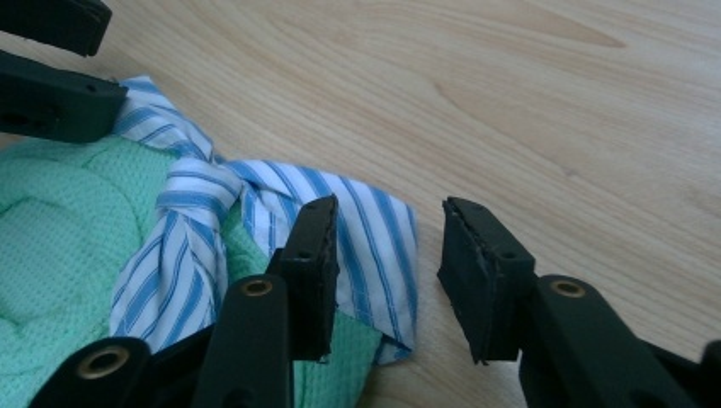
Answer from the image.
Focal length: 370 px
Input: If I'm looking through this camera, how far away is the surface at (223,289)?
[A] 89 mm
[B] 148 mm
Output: A
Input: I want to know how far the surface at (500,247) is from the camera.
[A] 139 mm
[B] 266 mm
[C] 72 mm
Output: C
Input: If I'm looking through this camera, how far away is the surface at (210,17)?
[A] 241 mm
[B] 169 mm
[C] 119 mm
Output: B
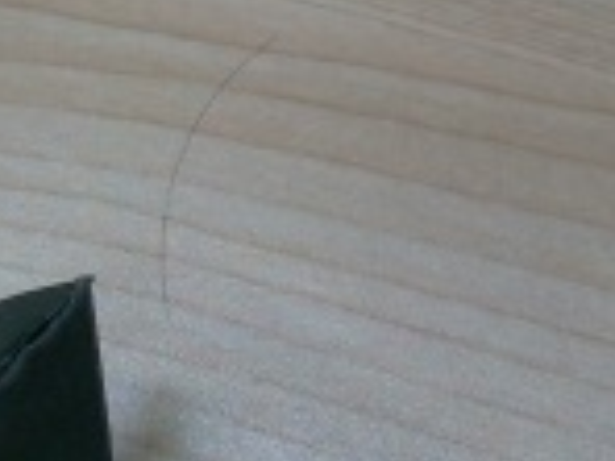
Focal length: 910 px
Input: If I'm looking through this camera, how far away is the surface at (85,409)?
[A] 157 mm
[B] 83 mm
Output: B
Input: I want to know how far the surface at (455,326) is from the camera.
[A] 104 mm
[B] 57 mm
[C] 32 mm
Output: A
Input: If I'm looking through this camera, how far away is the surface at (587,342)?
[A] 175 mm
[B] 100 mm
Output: B
